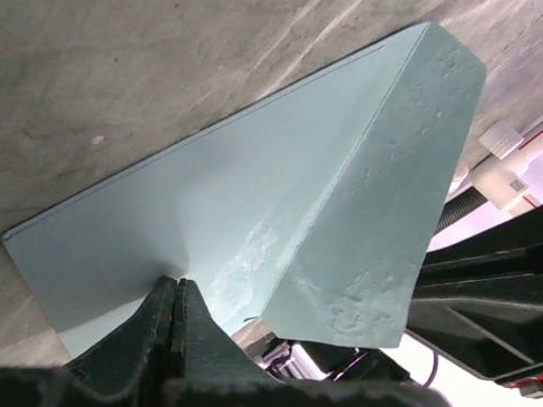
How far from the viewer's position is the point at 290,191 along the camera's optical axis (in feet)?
0.513

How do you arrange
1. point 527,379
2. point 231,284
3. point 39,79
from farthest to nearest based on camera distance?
1. point 527,379
2. point 231,284
3. point 39,79

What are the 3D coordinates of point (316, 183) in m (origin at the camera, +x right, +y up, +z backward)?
(0.014, 0.007, -0.167)

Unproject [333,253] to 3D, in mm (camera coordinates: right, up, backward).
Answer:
(23, -20, -191)

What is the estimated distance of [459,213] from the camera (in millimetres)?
588

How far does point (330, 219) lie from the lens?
188mm

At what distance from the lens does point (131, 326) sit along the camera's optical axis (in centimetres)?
9.8

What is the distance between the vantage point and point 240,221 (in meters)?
0.146

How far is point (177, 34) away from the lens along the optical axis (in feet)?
0.226

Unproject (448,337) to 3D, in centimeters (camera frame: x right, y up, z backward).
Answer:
(7.9, -6.1, -22.9)

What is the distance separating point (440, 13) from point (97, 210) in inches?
3.99

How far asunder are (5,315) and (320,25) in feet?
0.287

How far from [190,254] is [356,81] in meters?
0.065

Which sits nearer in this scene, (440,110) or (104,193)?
(104,193)

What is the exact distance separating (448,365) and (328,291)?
74.4 cm

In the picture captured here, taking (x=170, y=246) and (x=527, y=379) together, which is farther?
(x=527, y=379)

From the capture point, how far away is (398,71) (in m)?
0.142

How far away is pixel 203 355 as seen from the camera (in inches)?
3.32

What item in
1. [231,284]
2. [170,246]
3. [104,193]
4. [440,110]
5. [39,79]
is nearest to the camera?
[39,79]

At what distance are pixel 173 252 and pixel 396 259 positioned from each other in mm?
85

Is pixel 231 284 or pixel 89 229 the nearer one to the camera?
pixel 89 229

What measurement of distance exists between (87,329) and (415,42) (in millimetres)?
118

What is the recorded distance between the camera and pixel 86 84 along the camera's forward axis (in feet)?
0.208
